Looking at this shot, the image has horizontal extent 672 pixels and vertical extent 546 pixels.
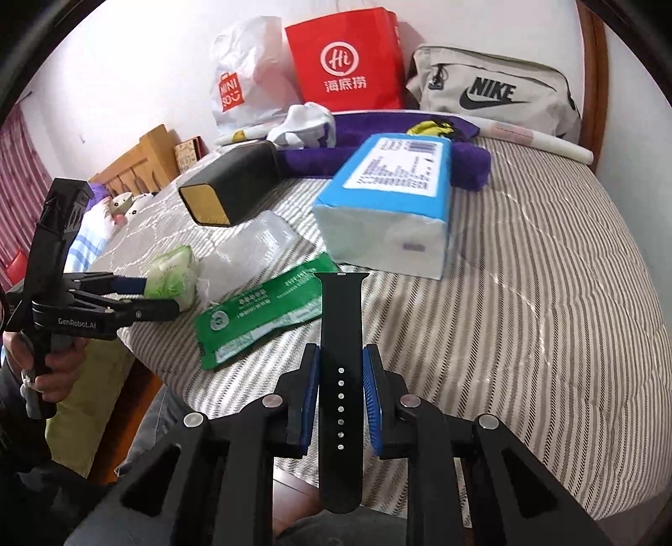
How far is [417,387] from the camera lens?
137 millimetres

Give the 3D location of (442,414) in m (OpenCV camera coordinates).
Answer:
(0.032, 0.041, 0.070)

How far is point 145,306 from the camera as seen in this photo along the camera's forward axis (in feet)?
0.513

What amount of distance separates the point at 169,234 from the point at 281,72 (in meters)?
0.480

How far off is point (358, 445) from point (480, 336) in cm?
10.4

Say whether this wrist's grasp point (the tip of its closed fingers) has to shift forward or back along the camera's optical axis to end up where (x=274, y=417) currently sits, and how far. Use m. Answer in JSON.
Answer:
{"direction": "back", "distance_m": 0.057}

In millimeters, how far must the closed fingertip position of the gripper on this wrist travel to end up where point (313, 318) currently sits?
57

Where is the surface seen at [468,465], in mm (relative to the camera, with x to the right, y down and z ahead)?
(39, 55, 58)

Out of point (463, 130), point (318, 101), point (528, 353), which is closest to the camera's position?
point (528, 353)

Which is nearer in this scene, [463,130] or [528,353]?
[528,353]

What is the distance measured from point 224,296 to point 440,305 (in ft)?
0.574

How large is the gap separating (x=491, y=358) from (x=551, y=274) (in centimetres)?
10.3

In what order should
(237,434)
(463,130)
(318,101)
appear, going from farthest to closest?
(318,101) → (463,130) → (237,434)

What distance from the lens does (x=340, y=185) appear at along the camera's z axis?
177 mm

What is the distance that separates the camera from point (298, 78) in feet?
1.503

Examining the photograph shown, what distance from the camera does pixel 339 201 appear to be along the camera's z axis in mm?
164

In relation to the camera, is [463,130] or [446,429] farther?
[463,130]

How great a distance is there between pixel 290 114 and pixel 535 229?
366mm

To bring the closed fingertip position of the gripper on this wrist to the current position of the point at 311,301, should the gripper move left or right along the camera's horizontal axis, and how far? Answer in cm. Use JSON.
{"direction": "left", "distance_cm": 2.3}

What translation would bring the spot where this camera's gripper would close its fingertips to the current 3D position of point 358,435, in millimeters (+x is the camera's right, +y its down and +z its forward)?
(6, 28, -31)

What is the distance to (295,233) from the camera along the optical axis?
0.245m

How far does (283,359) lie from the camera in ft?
0.539

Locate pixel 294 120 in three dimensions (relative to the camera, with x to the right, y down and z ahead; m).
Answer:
(-0.071, -0.248, 0.327)

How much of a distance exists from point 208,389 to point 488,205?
30.6cm

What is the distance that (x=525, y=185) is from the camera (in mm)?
253

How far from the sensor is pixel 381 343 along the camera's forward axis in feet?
0.527

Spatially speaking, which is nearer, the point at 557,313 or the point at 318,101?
the point at 557,313
